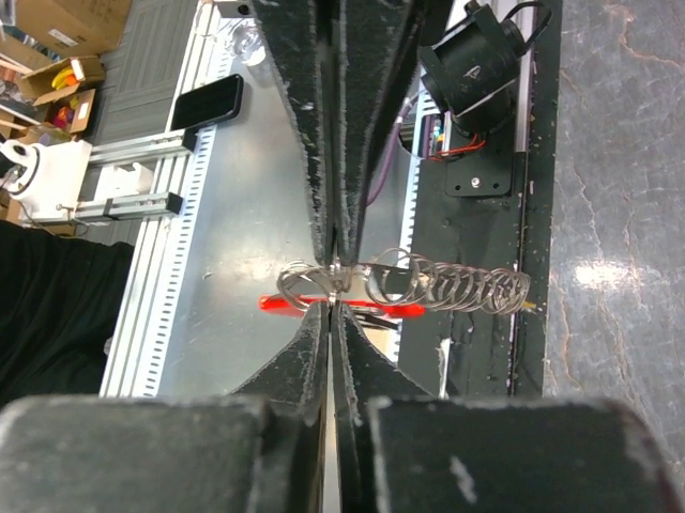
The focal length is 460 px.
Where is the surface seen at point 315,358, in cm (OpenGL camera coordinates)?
(-0.6, -2.1, -9.7)

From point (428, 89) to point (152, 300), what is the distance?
20.19 inches

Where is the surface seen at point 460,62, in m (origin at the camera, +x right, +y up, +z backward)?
(0.101, 0.166, -0.394)

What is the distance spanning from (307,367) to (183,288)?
0.63m

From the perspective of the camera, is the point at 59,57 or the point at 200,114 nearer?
the point at 200,114

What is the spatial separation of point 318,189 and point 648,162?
42.7 centimetres

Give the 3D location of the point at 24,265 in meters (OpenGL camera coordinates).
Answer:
(-0.613, -0.018, -0.872)

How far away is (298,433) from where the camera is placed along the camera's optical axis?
4.3 cm

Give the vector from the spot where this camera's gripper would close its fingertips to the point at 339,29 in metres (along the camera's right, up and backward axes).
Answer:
(0.003, 0.070, 0.044)

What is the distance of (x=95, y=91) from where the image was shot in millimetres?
2558

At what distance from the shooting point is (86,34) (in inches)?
99.24

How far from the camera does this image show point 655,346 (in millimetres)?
392

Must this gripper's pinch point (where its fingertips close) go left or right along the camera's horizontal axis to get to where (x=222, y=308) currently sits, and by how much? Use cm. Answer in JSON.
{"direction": "left", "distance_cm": 16.2}

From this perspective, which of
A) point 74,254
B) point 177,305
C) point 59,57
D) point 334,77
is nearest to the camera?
point 334,77

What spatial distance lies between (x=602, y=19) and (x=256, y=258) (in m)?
0.49

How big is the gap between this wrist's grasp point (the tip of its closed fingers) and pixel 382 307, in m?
0.03

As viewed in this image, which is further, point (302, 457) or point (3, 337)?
point (3, 337)

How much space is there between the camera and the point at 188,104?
76.7 cm

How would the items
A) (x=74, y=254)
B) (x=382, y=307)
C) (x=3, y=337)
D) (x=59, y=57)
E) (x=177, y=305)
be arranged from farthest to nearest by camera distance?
(x=59, y=57)
(x=74, y=254)
(x=3, y=337)
(x=177, y=305)
(x=382, y=307)

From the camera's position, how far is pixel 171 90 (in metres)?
2.21

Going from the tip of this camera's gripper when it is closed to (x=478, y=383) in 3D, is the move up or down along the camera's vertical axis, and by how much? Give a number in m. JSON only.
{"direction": "down", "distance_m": 0.105}

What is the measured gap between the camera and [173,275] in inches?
27.29

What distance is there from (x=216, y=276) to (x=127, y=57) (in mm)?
2401

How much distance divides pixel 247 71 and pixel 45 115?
2.48 meters

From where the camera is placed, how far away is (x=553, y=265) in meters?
0.45

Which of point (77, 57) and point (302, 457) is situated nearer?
point (302, 457)

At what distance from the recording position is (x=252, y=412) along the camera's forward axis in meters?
0.04
